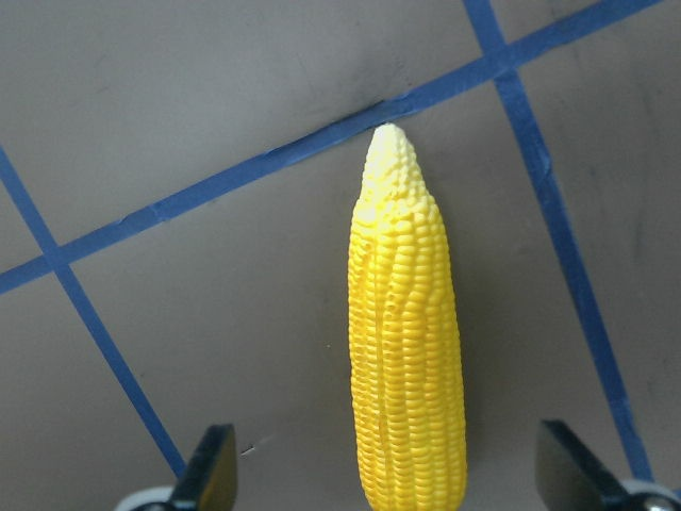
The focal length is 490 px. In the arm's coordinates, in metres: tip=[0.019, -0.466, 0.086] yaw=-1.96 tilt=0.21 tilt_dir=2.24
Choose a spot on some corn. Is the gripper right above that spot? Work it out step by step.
Corn: at (405, 357)
Going straight down, the gripper lands at: (384, 364)
Gap right in the picture ~ 0.009 m
Gap up in the picture ~ 0.004 m
Picture right, in the arm's axes = (cos(yaw), sin(yaw)) = (cos(-1.96), sin(-1.96)) = (-0.379, -0.925)
Picture up, in the arm's axes = (-sin(yaw), cos(yaw)) = (0.925, -0.379)
Move = gap right * picture right + gap up * picture up = 0.009 * (-0.379, -0.925) + 0.004 * (0.925, -0.379) = (0.000, -0.010) m
Goal = tip + move = (0.019, -0.466) + (0.000, -0.010) = (0.019, -0.476) m
Distance to move = sqrt(0.000**2 + (-0.010)**2) = 0.010 m
Lined up (within 0.02 m)? 0.010 < 0.02, so yes
